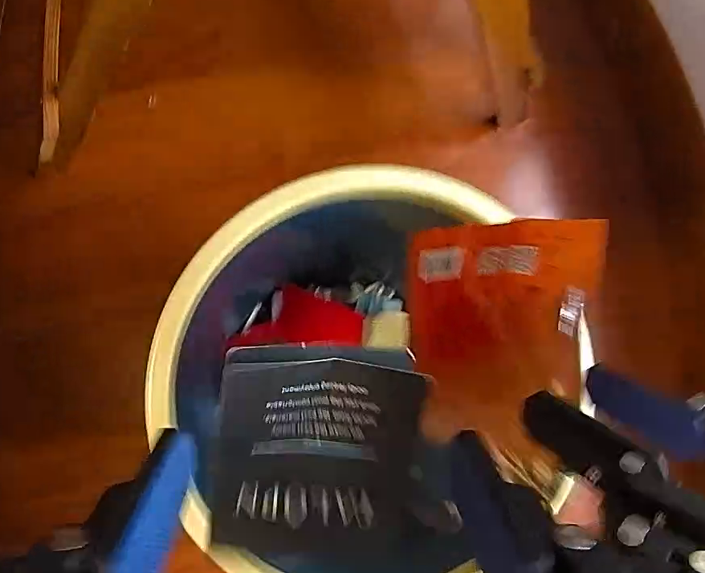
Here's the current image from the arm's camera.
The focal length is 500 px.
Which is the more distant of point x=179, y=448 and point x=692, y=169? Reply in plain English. Point x=692, y=169 is further.
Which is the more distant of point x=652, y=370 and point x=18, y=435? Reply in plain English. Point x=652, y=370 is further.
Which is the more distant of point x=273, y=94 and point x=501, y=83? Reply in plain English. Point x=273, y=94 is further.
